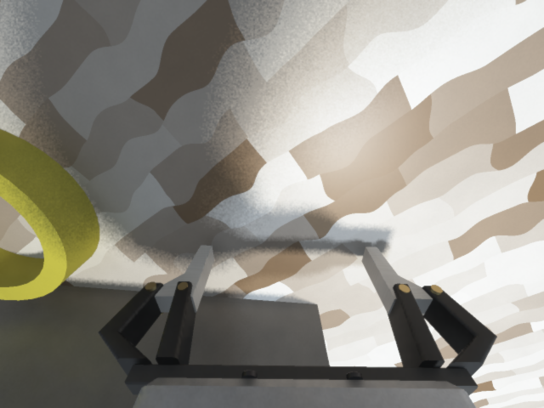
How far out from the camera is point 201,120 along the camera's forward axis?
102 mm

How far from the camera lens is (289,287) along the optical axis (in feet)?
0.503

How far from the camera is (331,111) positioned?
0.100 meters

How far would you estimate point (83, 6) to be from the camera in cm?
8.3

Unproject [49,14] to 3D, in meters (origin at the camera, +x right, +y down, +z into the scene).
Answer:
(-0.088, -0.075, 0.084)

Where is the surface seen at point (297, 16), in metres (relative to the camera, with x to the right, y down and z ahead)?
(0.010, -0.074, 0.084)

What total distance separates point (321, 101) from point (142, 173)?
0.099 m

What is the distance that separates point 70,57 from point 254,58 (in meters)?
0.079

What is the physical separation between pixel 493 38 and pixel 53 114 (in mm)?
195

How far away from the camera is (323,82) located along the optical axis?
0.094m

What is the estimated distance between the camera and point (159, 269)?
14.7cm

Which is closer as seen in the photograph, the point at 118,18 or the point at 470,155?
the point at 118,18

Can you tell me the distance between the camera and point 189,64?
0.092m

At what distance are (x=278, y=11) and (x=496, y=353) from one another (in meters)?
0.303

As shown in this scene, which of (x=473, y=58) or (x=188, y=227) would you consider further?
(x=188, y=227)

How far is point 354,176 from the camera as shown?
0.374ft

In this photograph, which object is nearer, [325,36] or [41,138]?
[325,36]

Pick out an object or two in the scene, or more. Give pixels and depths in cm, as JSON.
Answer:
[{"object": "bin", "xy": [88, 376], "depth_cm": 11.0}]
